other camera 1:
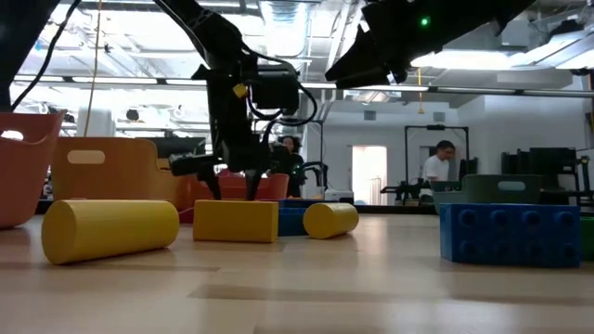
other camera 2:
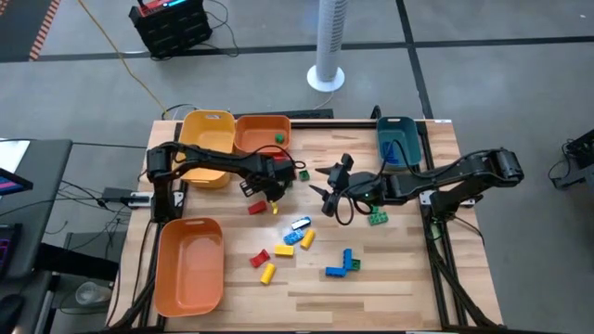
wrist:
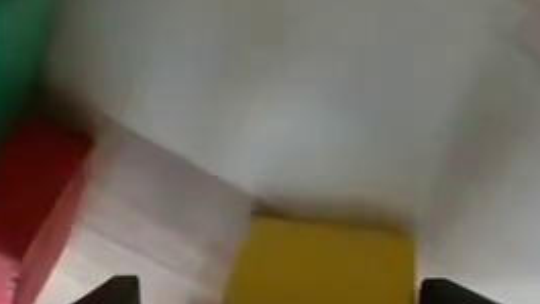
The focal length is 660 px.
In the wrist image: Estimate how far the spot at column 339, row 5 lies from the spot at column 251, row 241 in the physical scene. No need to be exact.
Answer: 0.04m
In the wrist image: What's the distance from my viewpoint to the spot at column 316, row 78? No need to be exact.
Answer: 0.10m
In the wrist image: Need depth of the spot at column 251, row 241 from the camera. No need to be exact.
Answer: 0.11m
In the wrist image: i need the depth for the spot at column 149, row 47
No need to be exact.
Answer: 0.11m
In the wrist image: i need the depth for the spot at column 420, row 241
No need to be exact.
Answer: 0.12m
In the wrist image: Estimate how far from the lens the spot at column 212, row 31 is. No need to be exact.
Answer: 0.10m
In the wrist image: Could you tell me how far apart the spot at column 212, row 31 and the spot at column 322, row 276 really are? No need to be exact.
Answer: 0.04m
